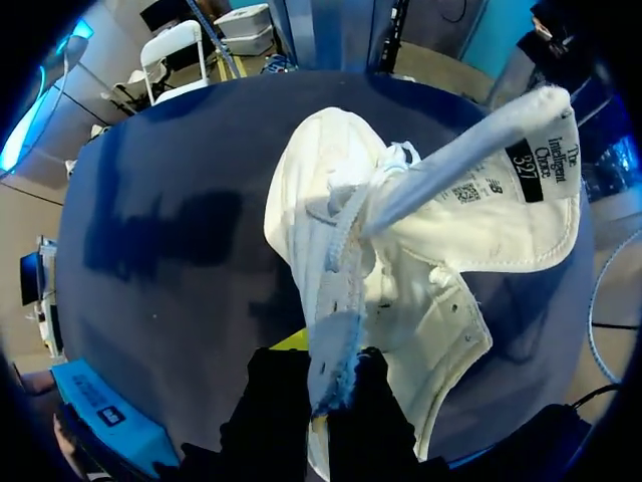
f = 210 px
<question>Compute the depth of the spot at pixel (401, 123) in camera coordinates. Report lengths in centimeters.</question>
<answer>~23.4 cm</answer>
<question>Estimate depth: the spot at pixel (246, 127). Report lengths in centimeters.</question>
<answer>~24.8 cm</answer>
<question>For this image, is the spot at pixel (484, 273) less than 50 cm away from the camera? True or false?</question>
<answer>True</answer>
<question>How far back from the lens is the spot at pixel (292, 301) in centimeters?</question>
<answer>~21.6 cm</answer>
<question>Can you tell how far the spot at pixel (221, 275) is from the camera in centimeters?</question>
<answer>~22.5 cm</answer>
<question>What distance separates the spot at pixel (191, 216) from the camera in centimeters?</question>
<answer>~23.7 cm</answer>
<question>What's the camera depth reading for the spot at pixel (387, 144) in centimeters?</question>
<answer>~23.0 cm</answer>
